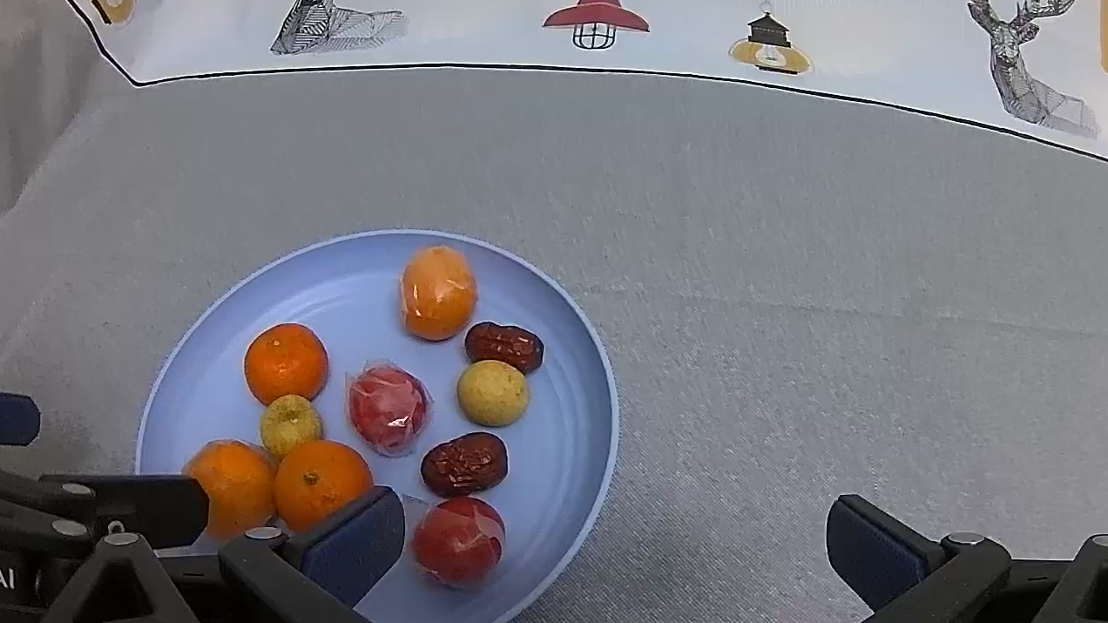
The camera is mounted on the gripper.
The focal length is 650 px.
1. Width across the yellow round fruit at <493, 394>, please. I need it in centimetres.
2.8 cm
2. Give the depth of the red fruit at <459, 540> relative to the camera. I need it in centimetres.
20.2 cm
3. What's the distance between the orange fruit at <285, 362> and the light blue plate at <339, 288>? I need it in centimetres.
5.8 cm
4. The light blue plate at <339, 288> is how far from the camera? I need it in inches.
11.3 in
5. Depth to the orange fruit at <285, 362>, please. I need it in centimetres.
24.0 cm
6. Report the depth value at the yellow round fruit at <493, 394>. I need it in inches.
9.6 in
